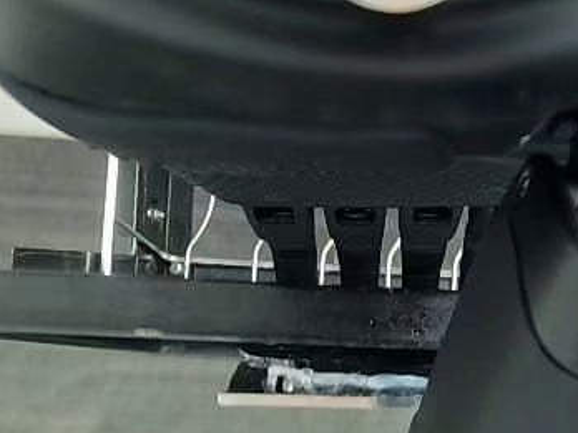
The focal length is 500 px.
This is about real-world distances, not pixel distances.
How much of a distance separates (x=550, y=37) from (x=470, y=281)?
30mm

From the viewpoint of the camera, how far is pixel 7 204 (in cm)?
82.9

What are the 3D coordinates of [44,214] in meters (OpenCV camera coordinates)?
(-0.342, 0.006, 0.820)

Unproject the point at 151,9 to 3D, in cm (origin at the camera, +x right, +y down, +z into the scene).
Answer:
(-1.1, -1.8, 5.1)

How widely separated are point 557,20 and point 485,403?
41mm

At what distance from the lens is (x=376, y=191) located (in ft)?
0.351

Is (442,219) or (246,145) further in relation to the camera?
(442,219)

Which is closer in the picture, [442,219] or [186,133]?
[186,133]

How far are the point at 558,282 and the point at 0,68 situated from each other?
2.39 inches

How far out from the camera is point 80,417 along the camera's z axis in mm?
732

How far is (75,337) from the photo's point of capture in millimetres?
191

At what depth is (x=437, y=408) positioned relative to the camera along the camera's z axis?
65 millimetres

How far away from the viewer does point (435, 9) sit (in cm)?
4.6

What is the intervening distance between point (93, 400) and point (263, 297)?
656 millimetres

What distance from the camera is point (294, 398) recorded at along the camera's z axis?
0.159 m

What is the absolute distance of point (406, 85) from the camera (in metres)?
0.050

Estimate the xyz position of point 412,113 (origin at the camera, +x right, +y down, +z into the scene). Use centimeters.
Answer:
(1.3, -1.0, 5.2)

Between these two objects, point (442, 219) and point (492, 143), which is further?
point (442, 219)

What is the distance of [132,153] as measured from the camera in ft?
0.224

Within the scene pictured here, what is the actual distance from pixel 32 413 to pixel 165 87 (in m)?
0.817

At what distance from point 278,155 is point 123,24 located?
20mm
